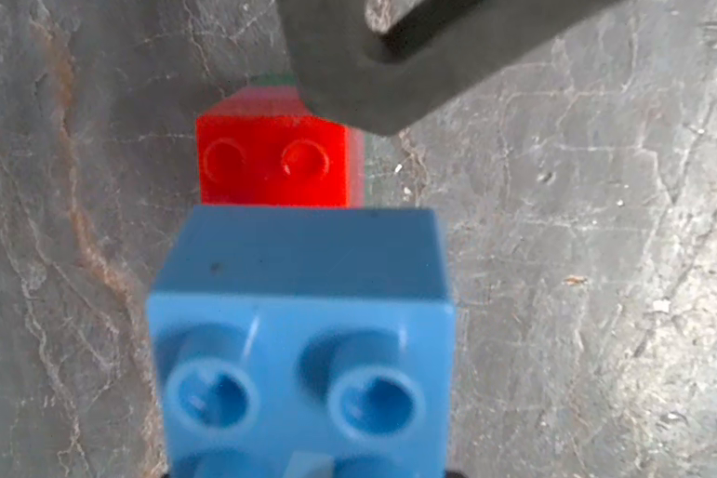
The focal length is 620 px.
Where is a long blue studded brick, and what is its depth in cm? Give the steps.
Position in the image: (300, 306)
Edge pixels: (171, 467), (444, 473)
Size in pixels = √((444 − 171)² + (473 − 467)²) = 273 px
True size ≈ 3.0 cm
Distance = focal length × true size / size in pixels = 620 × 3.0 / 273 = 6.8 cm
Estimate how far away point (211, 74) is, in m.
0.184
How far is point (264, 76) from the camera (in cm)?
18.0
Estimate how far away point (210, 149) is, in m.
0.126
